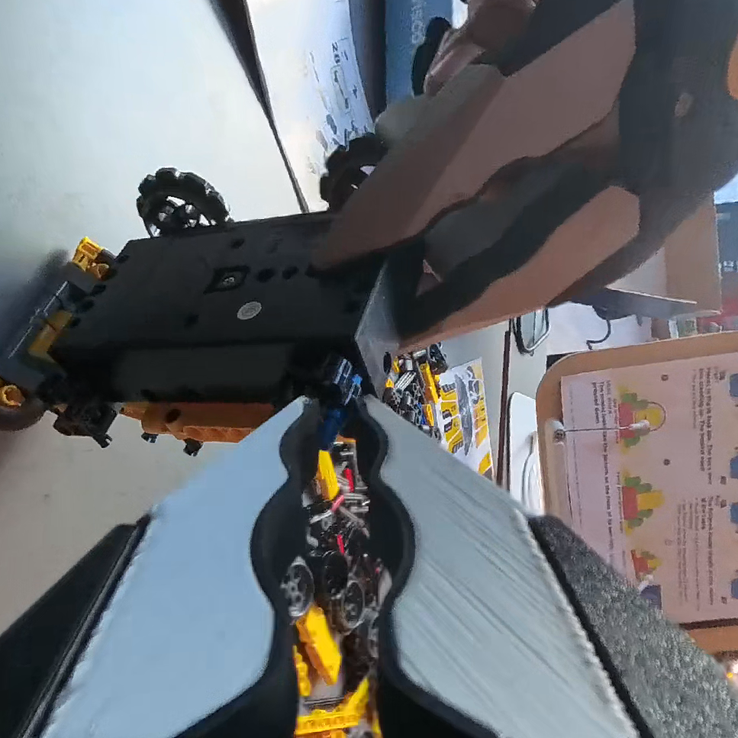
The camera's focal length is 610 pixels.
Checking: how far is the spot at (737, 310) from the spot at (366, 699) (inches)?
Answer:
~87.9 inches
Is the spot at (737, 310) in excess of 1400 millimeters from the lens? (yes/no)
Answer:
yes
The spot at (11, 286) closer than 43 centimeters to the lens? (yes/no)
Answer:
yes
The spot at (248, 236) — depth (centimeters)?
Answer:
~20.2 centimeters
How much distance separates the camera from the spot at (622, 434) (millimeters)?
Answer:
~632 millimeters
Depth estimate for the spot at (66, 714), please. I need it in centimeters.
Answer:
~6.0 centimeters
